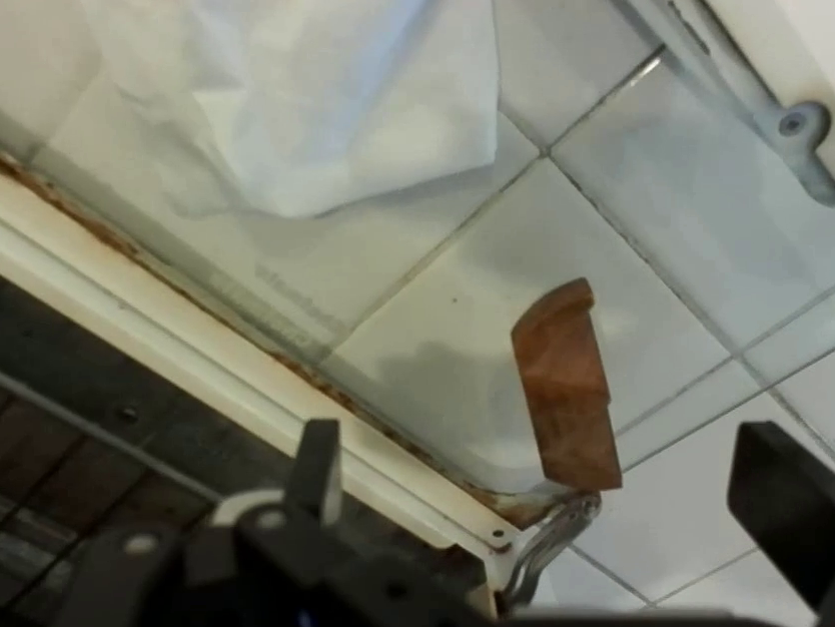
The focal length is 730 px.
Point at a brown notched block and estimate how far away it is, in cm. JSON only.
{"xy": [556, 344], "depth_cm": 20.5}
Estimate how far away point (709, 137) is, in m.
0.224
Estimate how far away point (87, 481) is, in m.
0.208
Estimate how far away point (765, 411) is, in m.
0.292
